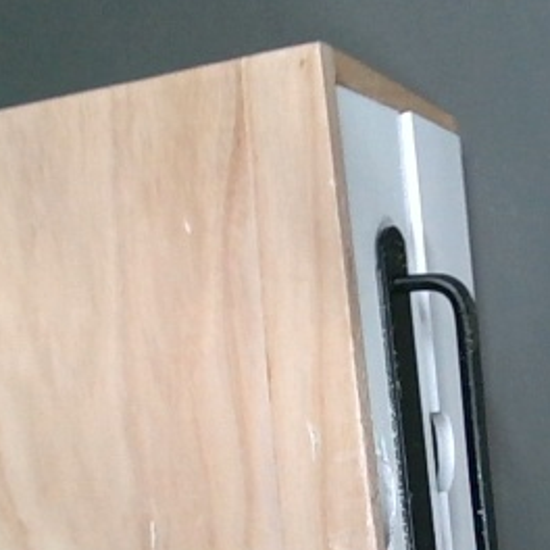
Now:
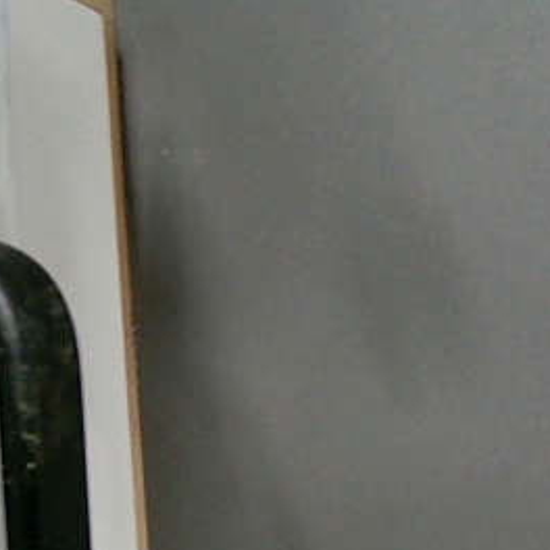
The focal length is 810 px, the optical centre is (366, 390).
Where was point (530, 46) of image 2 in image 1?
out of view
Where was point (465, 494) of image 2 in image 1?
out of view
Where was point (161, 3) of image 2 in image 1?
[485, 123]
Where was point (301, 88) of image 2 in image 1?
out of view
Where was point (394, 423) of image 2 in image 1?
out of view
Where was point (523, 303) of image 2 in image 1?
out of view
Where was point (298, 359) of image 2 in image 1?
out of view
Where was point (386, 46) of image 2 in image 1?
out of view
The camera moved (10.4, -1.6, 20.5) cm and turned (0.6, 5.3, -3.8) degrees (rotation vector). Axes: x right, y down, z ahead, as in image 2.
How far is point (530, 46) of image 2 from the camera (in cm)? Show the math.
Same point in image 1: out of view, so can't triangulate
Depth by eye: about 24.4 cm
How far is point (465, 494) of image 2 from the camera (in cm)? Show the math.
Same point in image 1: out of view, so can't triangulate
Depth by eye: about 26.7 cm
